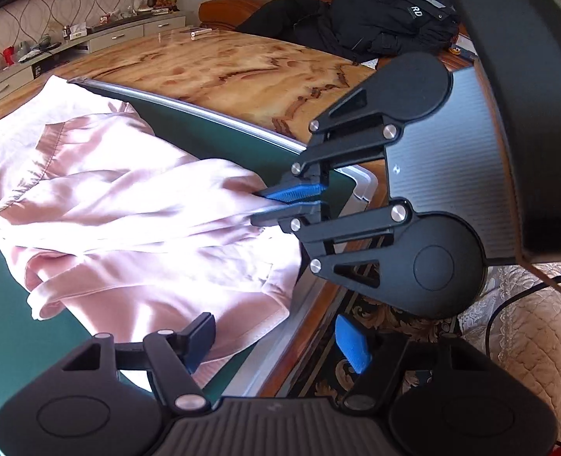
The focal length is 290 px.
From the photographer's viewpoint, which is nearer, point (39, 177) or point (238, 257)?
point (238, 257)

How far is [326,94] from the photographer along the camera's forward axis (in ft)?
1.550

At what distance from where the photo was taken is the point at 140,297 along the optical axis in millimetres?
156

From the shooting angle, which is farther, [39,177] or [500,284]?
[500,284]

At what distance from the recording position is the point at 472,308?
0.542 m

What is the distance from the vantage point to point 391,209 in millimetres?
117

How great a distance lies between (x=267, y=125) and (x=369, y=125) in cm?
24.5

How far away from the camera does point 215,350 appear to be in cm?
14.7

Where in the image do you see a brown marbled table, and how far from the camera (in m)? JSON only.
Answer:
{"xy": [234, 67], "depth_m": 0.515}

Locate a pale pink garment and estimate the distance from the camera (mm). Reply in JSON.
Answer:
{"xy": [117, 211], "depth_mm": 180}

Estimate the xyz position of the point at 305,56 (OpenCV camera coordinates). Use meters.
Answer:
(0.063, -0.440, 0.648)

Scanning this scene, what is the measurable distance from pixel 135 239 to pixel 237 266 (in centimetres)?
6.6

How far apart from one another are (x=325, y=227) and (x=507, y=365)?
46.9cm

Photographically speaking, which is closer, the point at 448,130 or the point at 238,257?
the point at 448,130

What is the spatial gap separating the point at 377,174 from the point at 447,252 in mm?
241

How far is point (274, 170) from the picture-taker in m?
0.279

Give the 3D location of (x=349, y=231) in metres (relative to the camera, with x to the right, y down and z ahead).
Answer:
(0.031, 0.002, 0.128)

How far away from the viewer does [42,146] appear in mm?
205

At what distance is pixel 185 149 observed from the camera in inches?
11.20
